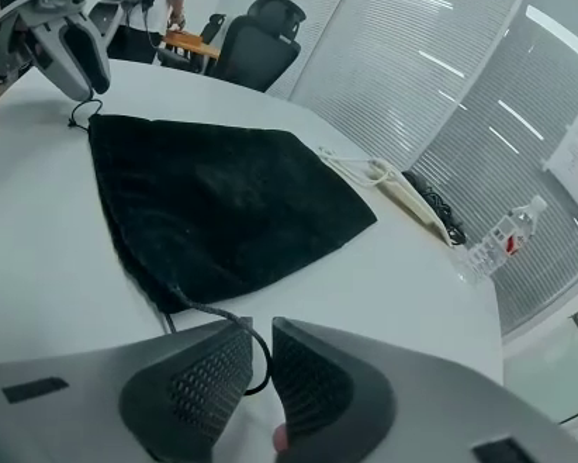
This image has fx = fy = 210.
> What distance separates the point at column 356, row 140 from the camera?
1290 millimeters
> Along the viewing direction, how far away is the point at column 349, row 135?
1317 millimeters
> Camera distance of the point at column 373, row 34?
1003 millimeters
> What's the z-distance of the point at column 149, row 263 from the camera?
117 millimeters
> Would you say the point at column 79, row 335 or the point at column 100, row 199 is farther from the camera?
the point at column 100, row 199
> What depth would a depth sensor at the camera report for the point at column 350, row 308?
188 millimeters
